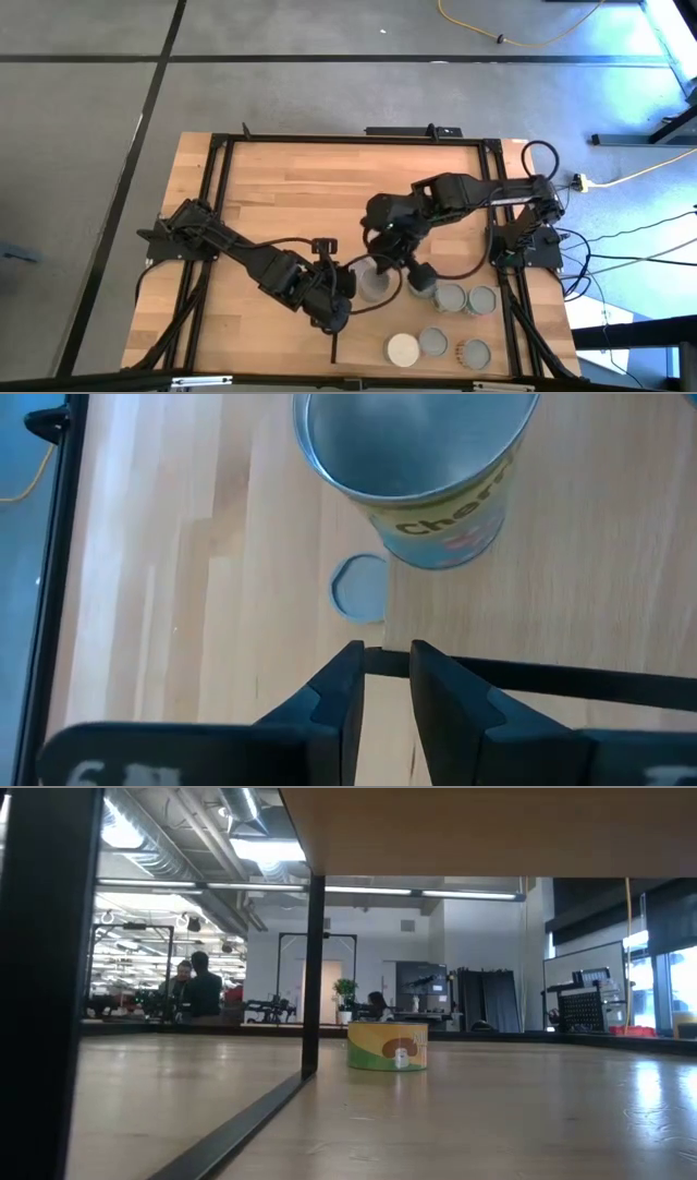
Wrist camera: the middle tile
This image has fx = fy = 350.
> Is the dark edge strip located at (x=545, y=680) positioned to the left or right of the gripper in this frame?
right
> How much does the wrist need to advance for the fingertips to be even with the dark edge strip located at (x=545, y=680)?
0.021 m
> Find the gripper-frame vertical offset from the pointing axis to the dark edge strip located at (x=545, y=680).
0.023 m down
